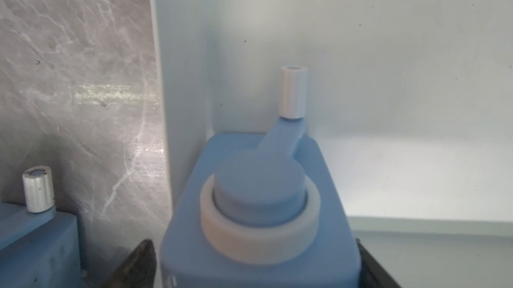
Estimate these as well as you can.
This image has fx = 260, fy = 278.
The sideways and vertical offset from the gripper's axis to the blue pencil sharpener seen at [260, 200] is 0 cm right and 4 cm up.
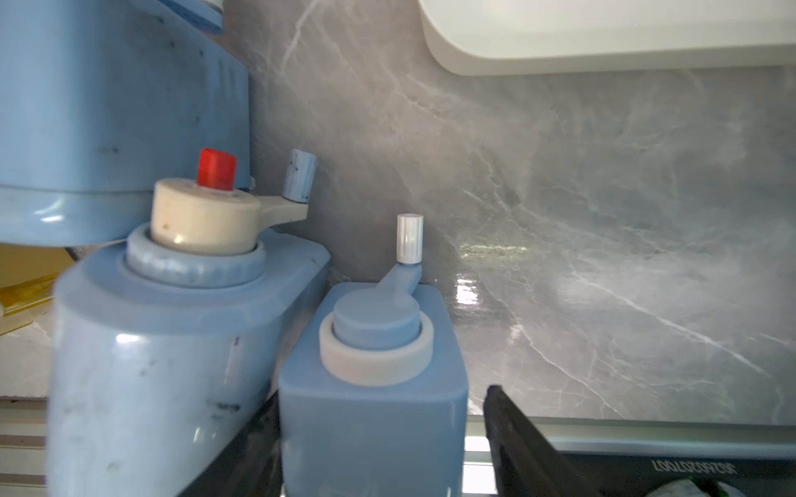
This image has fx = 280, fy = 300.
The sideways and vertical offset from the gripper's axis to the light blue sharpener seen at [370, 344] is 1 cm left and 3 cm up.
